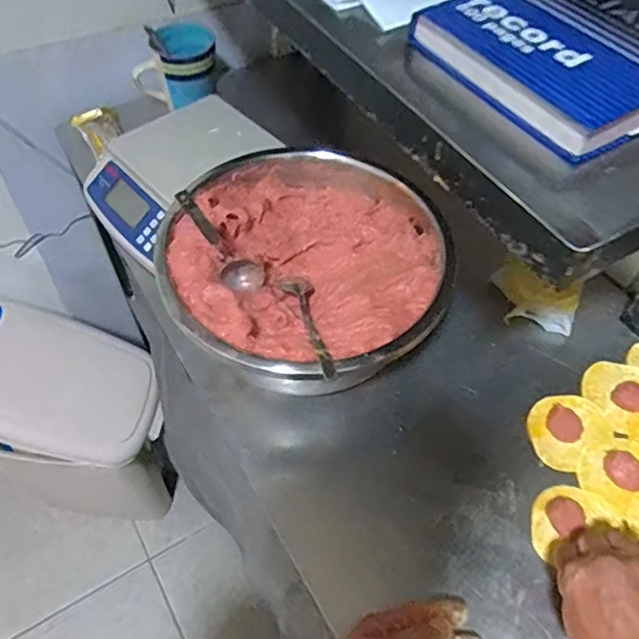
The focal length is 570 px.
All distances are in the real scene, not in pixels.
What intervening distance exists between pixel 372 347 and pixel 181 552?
962mm

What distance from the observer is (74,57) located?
2.912 ft

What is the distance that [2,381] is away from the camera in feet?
2.93

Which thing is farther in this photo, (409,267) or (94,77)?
(94,77)

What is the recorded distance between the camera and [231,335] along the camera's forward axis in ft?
1.65

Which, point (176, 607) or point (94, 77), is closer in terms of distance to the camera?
point (94, 77)

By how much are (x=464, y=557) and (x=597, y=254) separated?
12.19 inches

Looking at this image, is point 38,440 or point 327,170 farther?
point 38,440

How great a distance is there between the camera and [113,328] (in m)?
1.19

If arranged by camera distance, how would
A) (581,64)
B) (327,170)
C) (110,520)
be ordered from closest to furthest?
(581,64) < (327,170) < (110,520)

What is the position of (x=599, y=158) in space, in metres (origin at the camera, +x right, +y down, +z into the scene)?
(0.184, -0.106, 0.376)

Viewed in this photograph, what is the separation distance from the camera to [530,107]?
1.298ft

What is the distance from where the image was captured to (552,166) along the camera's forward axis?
0.37 metres

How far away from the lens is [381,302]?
55.0cm

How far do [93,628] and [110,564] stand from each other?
12.5 centimetres

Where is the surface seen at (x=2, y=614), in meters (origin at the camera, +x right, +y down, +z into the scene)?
(-0.658, 0.611, 1.188)

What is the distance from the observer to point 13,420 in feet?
2.92

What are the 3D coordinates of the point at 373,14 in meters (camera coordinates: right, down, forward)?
(0.044, -0.250, 0.470)

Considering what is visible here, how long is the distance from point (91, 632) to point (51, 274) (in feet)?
2.43

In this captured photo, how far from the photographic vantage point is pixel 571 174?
0.37 metres

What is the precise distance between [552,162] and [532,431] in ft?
1.01

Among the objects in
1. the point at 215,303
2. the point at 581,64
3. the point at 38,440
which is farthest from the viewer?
the point at 38,440

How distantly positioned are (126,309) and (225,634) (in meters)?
0.69
